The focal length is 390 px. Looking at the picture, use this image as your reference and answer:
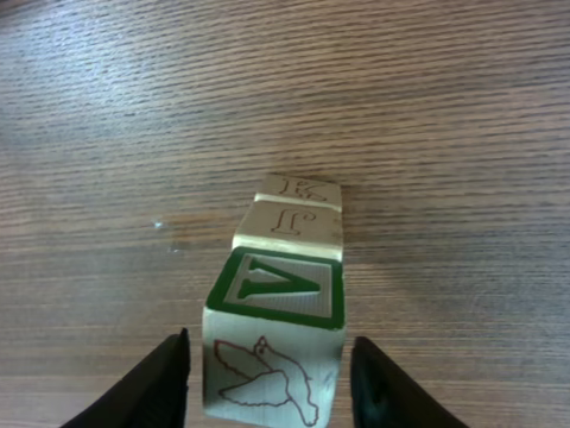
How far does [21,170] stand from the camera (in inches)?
6.89

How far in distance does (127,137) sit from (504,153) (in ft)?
0.500

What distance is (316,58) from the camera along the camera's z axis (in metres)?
0.144

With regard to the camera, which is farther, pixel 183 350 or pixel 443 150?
pixel 443 150

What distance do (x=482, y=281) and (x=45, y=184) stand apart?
203mm

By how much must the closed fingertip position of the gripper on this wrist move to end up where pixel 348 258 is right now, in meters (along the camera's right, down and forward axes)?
(0.032, -0.015, 0.077)

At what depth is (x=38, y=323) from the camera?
20.8 cm

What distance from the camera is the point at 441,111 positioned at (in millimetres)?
146

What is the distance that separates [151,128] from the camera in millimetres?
161

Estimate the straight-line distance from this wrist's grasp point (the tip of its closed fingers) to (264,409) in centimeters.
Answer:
1.2

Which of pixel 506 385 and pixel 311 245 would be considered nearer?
pixel 311 245

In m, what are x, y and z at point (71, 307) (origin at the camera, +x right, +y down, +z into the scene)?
(-0.114, 0.050, 0.201)

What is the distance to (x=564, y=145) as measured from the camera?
0.145m

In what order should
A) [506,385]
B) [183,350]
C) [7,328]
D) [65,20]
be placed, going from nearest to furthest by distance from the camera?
[183,350] < [65,20] < [506,385] < [7,328]

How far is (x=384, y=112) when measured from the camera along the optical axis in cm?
14.8

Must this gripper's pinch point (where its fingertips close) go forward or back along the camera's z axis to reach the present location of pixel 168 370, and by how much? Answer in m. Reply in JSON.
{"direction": "back", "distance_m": 0.019}

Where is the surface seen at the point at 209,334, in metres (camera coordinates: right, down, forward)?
(-0.016, 0.026, 0.082)

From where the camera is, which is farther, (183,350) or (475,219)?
(475,219)

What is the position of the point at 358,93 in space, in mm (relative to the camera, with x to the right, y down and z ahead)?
(28, -46, 147)

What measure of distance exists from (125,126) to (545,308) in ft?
0.648

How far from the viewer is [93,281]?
193 millimetres

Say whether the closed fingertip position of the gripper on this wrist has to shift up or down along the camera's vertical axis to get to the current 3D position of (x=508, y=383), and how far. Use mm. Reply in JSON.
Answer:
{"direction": "down", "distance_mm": 46}

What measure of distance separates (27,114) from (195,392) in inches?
6.46

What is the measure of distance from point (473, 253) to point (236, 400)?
12.2cm

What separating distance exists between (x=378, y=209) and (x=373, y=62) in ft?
0.190

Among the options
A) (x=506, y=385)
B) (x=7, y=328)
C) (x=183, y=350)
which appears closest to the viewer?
(x=183, y=350)

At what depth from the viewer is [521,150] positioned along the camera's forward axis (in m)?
0.148
